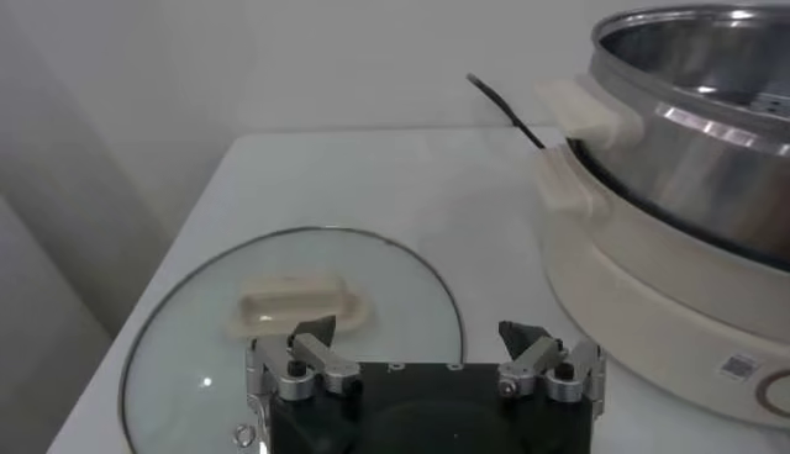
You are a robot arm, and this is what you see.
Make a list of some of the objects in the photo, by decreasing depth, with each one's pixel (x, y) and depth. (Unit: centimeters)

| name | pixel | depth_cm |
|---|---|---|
| stainless steel steamer pot | [706, 88] | 37.1 |
| glass pot lid | [183, 386] | 30.7 |
| cream electric cooker | [667, 198] | 23.8 |

